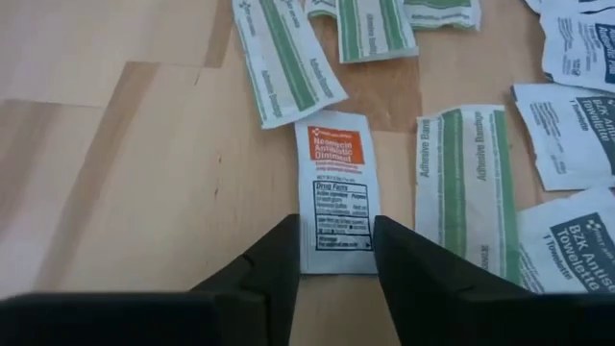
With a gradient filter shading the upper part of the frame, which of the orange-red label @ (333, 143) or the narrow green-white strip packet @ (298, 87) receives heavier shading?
the narrow green-white strip packet
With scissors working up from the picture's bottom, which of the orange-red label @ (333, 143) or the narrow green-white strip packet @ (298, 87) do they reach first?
the orange-red label
